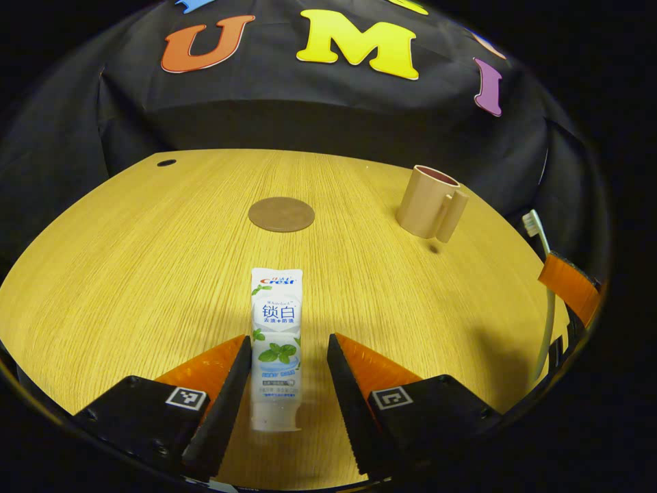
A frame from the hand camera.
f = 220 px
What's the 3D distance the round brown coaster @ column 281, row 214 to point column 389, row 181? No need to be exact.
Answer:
12 in
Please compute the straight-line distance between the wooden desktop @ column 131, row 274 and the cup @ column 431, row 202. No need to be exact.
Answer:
15 in
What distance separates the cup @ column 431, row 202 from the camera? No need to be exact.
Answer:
10 in
